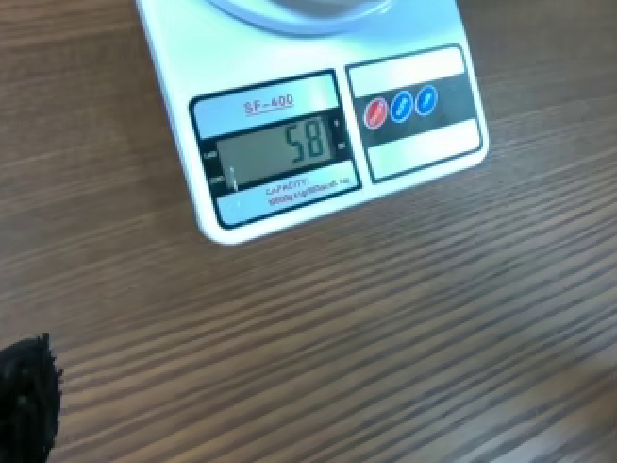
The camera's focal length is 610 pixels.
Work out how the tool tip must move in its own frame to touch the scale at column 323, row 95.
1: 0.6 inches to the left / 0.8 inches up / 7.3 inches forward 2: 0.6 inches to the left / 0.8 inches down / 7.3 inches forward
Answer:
2: 0.6 inches to the left / 0.8 inches down / 7.3 inches forward
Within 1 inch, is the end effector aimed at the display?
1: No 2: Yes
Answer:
1: No
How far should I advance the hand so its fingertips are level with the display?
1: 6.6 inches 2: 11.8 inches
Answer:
1: 6.6 inches
